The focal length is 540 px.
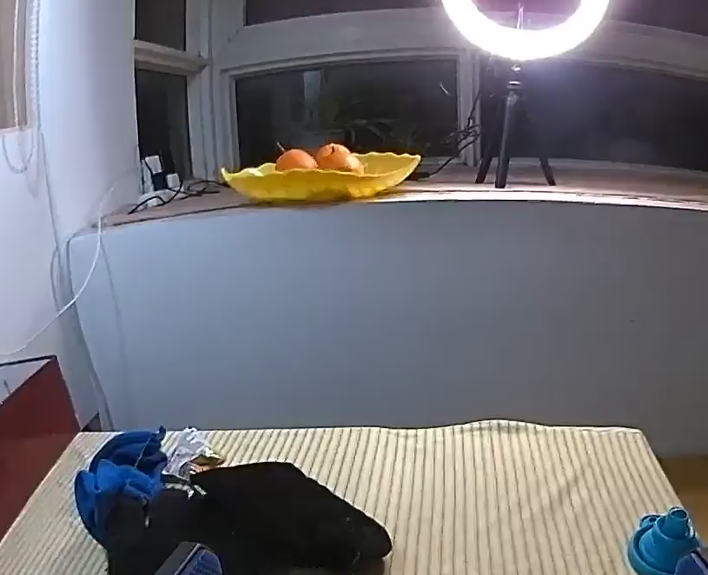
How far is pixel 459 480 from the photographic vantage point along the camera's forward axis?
1.447 ft

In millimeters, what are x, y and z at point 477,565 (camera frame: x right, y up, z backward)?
(86, -199, -342)

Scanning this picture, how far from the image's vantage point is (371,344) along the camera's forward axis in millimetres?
798

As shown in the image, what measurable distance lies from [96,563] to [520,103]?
0.83m

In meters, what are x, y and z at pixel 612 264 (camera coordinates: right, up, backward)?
(0.369, 0.044, -0.713)

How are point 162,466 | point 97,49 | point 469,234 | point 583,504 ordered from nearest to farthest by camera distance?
point 583,504 → point 162,466 → point 469,234 → point 97,49

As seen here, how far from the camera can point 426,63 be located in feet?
4.59

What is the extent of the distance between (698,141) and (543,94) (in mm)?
494

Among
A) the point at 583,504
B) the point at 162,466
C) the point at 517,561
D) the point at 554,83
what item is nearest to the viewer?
the point at 517,561

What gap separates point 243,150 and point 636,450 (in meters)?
1.37

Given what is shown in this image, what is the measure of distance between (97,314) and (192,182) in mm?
486

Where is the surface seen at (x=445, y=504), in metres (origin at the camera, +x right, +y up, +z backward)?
(0.073, -0.179, -0.414)

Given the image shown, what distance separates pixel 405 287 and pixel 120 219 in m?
0.52

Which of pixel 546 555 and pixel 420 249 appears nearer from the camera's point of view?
pixel 546 555

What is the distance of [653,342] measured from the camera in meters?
0.73

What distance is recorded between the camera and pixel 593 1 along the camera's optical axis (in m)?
0.70

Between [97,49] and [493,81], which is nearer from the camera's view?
[97,49]

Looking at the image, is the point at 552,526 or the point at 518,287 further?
the point at 518,287

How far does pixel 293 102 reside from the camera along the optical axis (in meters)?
1.48

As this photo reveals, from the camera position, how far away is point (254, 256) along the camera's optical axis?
0.79 metres

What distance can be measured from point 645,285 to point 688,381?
0.632 feet

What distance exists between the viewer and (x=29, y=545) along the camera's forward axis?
0.40m

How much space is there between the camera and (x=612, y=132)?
1.36m
